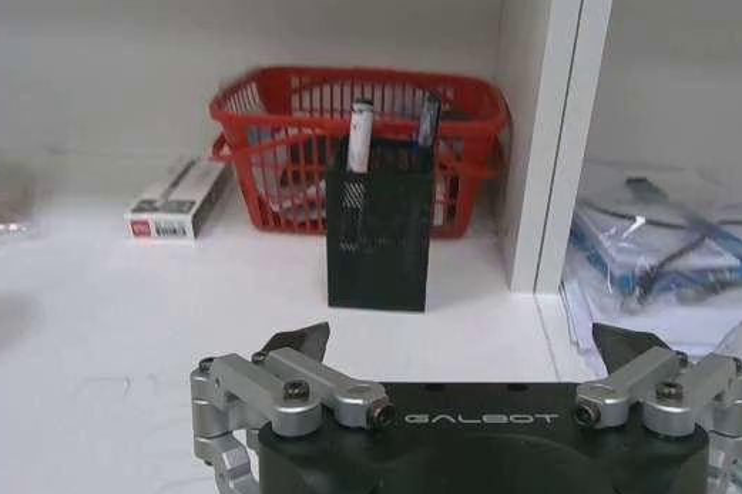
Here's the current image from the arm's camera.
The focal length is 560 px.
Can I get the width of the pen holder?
It's about 7.0 cm across.
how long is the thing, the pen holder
Around 12.7 cm, longest side.
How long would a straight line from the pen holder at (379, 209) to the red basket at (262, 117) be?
Around 13.2 cm.
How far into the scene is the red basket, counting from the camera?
About 43.0 cm.
